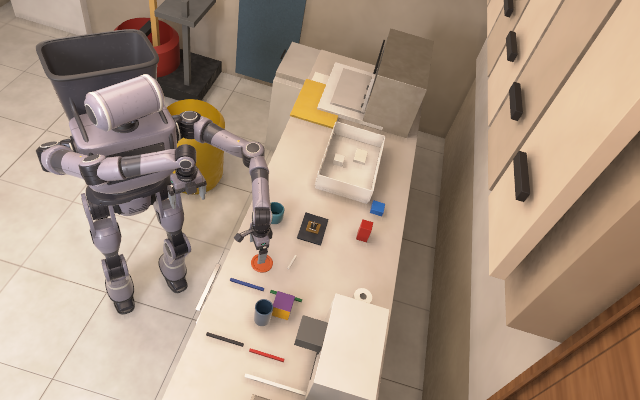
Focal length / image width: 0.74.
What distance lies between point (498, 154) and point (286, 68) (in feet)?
6.880

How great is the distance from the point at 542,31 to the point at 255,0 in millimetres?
2691

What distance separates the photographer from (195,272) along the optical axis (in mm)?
2829

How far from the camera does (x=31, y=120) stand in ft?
11.053

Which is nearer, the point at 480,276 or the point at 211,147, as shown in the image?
the point at 480,276

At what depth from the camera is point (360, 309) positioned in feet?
5.484

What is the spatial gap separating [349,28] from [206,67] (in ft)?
3.865

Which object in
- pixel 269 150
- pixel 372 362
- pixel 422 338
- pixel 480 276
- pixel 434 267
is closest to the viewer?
pixel 372 362

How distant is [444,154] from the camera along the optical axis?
3.899 m

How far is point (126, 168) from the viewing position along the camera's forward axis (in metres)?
1.466

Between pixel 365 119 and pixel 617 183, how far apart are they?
1.794 metres

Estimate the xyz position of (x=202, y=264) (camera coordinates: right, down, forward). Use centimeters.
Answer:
(-70.5, 38.7, 287.2)

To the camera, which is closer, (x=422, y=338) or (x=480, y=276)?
(x=480, y=276)

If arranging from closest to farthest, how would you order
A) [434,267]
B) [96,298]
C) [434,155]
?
[96,298], [434,267], [434,155]

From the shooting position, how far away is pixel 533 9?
1.457 meters

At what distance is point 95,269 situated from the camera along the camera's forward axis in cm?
272.7

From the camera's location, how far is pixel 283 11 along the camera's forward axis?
3566 mm

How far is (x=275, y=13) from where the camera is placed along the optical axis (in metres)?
3.592

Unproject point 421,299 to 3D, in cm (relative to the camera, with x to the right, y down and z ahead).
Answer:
(63.5, 62.2, 299.1)

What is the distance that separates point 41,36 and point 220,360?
3604 millimetres

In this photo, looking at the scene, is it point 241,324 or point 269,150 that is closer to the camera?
point 241,324

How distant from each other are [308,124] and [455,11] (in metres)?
1.521

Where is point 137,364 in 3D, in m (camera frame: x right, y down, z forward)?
(-0.928, 0.836, 2.433)
